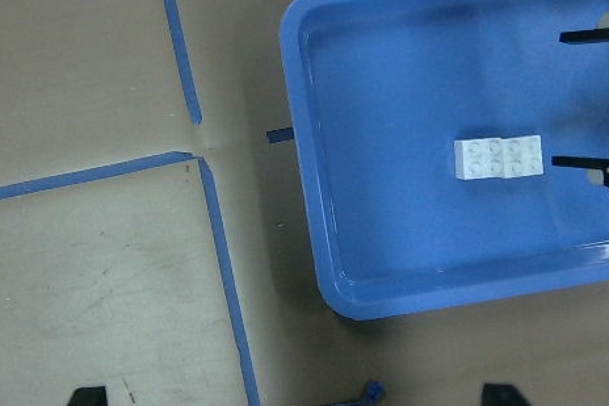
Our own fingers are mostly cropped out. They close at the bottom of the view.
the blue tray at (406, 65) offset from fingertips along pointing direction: 36.1 centimeters
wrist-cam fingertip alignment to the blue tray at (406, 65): right 11.4 centimeters / up 10.7 centimeters
